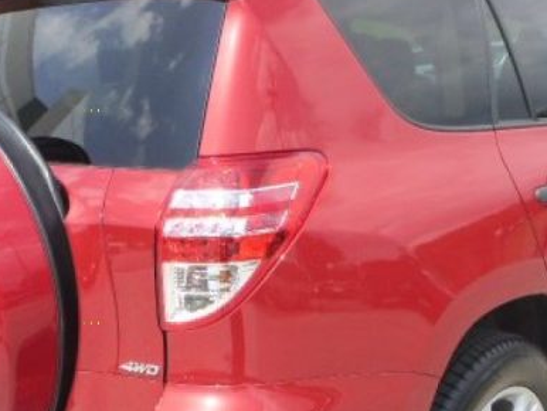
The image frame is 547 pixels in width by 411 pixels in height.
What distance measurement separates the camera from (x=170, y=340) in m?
1.89

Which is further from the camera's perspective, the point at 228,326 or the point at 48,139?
the point at 48,139

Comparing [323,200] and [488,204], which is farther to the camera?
[488,204]

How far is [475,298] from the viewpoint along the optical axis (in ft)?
7.33

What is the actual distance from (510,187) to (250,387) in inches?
38.6

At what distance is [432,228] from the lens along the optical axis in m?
2.14

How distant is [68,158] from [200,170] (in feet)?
1.42

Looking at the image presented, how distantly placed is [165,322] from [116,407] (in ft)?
0.86

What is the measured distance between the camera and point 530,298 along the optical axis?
259 centimetres

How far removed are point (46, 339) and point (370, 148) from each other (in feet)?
2.78

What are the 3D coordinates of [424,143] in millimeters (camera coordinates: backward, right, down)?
(-2239, 381, -156)

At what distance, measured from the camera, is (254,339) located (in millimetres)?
1843

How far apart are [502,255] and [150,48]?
3.37ft

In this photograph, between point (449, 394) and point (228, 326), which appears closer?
point (228, 326)

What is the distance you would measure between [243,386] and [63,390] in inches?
19.1

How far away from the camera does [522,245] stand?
2387 millimetres

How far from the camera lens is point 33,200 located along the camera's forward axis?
2040mm

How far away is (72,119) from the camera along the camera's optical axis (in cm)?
224

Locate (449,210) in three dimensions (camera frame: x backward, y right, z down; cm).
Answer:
(-220, 44, 1)

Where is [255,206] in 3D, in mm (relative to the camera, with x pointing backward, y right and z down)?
(-1883, -36, 2)

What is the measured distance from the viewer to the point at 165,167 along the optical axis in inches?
77.5
